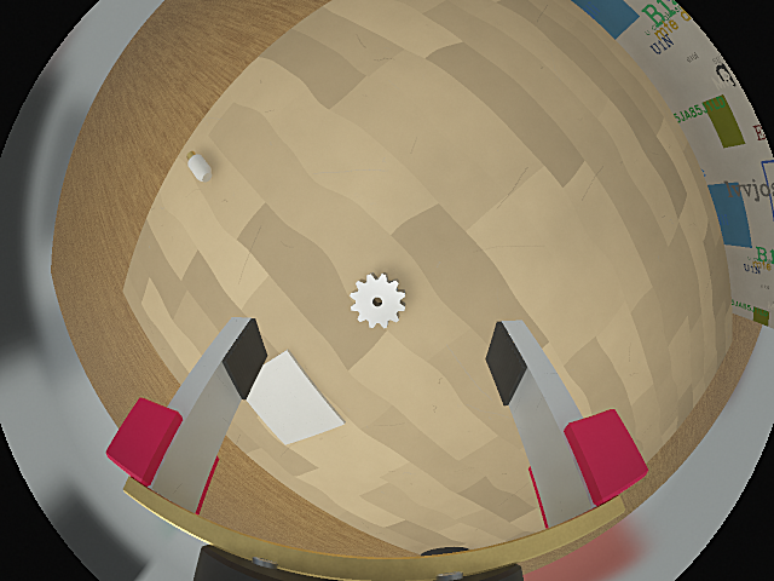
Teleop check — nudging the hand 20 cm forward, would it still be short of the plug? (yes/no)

No.

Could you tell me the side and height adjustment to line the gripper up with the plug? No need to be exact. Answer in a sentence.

17 cm to the left and 9 cm up should do it.

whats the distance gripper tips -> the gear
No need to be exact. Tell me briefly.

Around 7 cm to the gear.

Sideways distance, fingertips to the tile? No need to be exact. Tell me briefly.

9 cm to the left, more or less.

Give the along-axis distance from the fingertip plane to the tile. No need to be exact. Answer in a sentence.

It's 5 cm.

